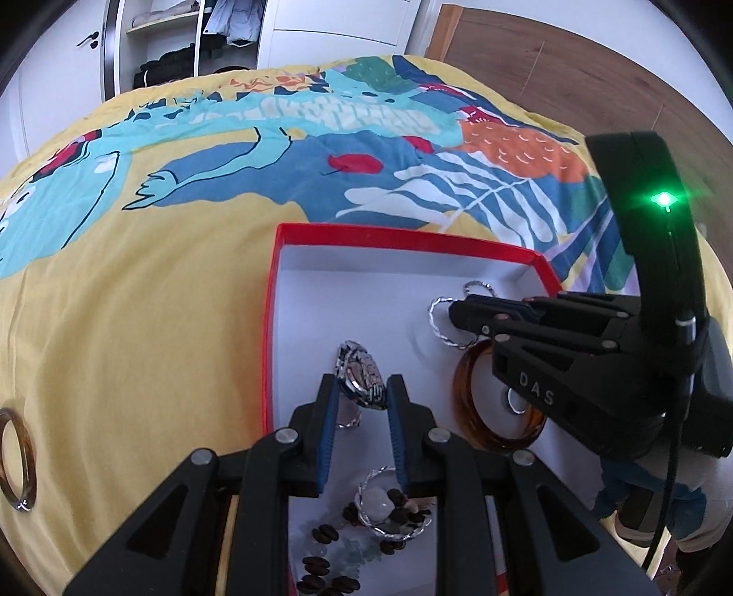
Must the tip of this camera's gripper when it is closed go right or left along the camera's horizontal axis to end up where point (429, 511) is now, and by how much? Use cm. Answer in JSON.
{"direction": "right", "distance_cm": 3.2}

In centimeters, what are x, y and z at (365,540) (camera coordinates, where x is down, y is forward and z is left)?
(10.7, 9.7, -0.1)

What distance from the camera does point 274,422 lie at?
0.121 m

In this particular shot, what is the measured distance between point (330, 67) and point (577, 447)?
41.99 inches

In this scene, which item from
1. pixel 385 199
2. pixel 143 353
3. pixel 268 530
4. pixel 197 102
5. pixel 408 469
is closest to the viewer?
pixel 268 530

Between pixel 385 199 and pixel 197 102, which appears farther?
pixel 197 102

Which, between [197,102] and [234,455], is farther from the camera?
[197,102]

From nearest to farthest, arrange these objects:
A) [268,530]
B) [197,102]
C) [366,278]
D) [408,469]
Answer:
1. [268,530]
2. [408,469]
3. [366,278]
4. [197,102]

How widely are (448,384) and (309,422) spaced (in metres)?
0.098

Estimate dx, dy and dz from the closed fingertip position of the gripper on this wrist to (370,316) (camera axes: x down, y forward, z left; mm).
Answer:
(-30, 41, -5)

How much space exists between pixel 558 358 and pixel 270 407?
0.118 meters

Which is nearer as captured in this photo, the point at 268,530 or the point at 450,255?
the point at 268,530

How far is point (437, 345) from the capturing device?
0.170 meters

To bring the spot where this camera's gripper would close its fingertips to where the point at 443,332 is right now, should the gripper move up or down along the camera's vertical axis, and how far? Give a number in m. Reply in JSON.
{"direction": "up", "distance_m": 0.020}

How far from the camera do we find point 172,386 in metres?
0.118

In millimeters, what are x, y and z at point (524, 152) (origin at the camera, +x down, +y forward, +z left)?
(-269, 371, -279)

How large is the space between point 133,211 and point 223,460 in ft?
0.799

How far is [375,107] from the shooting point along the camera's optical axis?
1.539ft

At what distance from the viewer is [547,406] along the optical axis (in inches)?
3.09

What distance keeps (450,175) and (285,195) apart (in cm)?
21.5

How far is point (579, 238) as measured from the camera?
0.958 feet

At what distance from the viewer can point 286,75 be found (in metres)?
0.586

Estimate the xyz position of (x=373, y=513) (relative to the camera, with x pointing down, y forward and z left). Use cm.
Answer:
(9.2, 10.2, -0.5)

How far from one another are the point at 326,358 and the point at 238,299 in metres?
0.063

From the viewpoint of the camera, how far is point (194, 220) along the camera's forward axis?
0.185 m

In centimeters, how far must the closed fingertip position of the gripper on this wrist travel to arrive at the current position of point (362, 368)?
0.7

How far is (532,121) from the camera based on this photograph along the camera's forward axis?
0.489m
